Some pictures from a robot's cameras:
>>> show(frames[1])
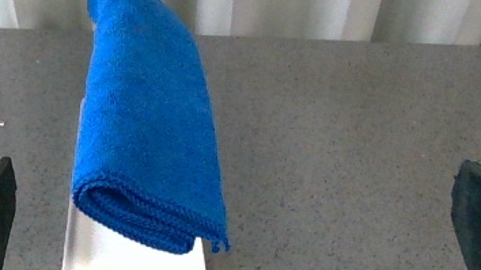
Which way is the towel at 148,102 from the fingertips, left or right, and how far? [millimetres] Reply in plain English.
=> It's 26 mm left.
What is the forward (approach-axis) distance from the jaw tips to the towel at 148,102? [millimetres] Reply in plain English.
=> The towel at 148,102: 191 mm.
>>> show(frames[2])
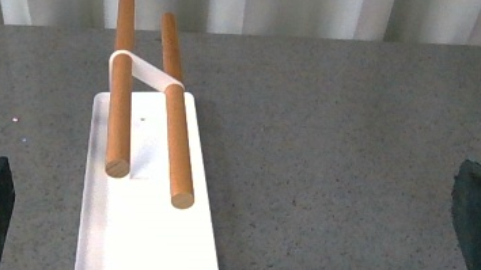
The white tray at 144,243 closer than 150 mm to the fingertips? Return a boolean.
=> false
